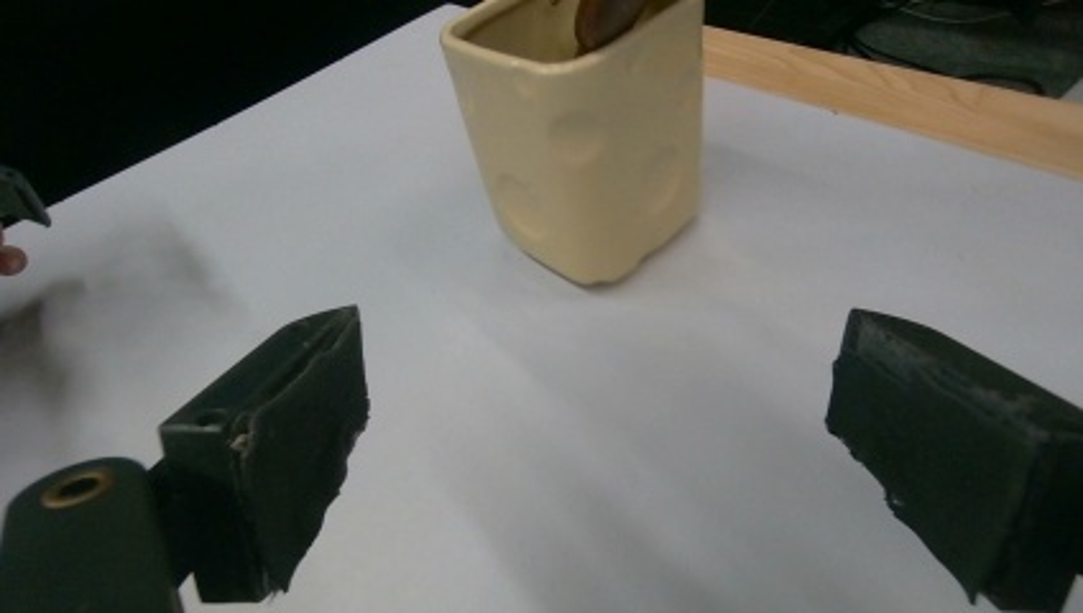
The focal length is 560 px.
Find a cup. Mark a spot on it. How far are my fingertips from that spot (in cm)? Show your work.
Where the fingertips would meet: pixel (584, 338), depth ≈ 11.2 cm
Cup: pixel (588, 141), depth ≈ 19.5 cm
Ahead = object depth - fingertip depth = 19.5 - 11.2 = 8.3 cm
Right of the fingertips ≈ 0.8 cm
Down from the fingertips ≈ -6.4 cm
Straight-line distance = √(ahead² + right² + down²) = √(8.3² + 0.8² + (-6.4)²) = 10.5 cm
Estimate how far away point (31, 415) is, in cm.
27.8
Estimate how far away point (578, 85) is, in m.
0.179
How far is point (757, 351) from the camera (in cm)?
22.1
